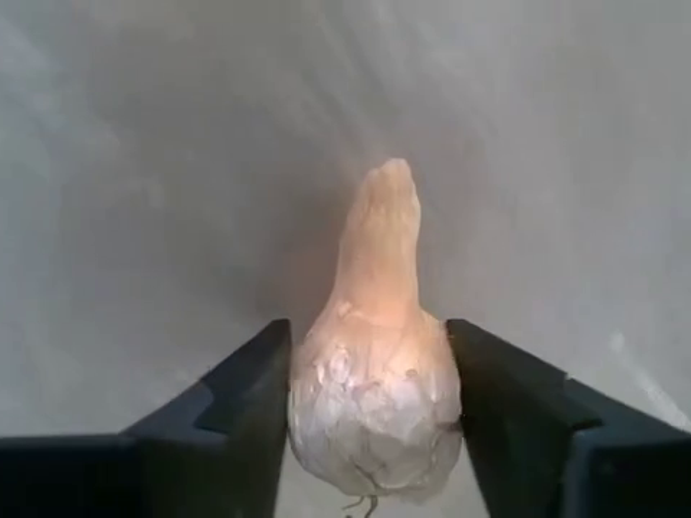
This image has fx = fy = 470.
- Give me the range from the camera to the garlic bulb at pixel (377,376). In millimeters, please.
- Somewhere near 89 mm.
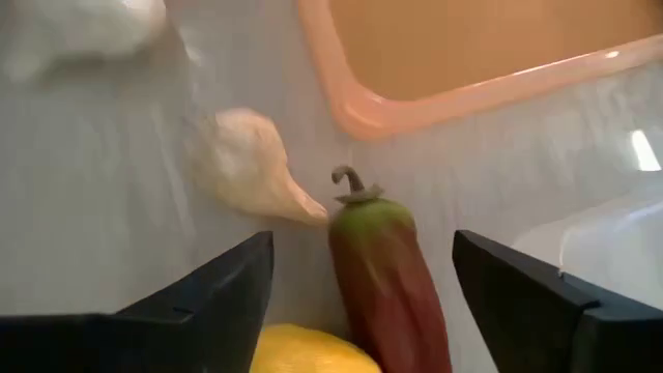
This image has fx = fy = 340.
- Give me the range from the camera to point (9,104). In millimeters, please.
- Somewhere near 157 mm.
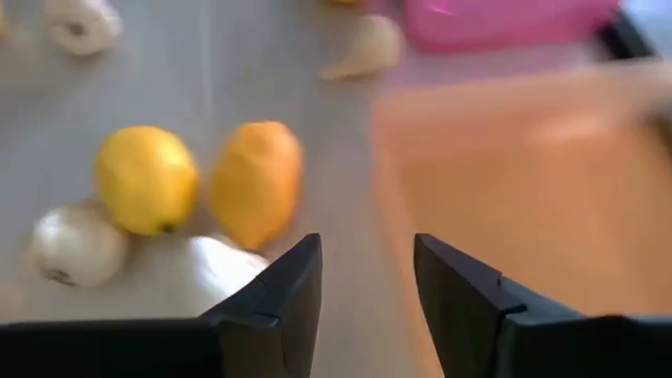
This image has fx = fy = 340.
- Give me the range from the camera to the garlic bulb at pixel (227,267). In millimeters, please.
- Somewhere near 163 mm.
